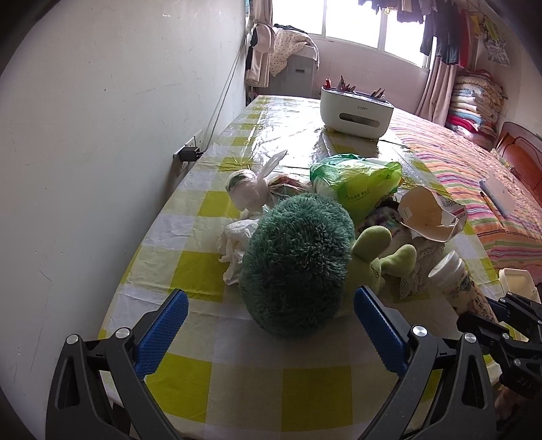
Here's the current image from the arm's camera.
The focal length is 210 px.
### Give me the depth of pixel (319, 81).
2.037 metres

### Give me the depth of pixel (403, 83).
1.791 metres

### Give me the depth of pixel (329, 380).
0.130 metres

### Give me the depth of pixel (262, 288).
0.111 metres

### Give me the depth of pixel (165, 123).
0.521 metres

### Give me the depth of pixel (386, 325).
0.073 metres

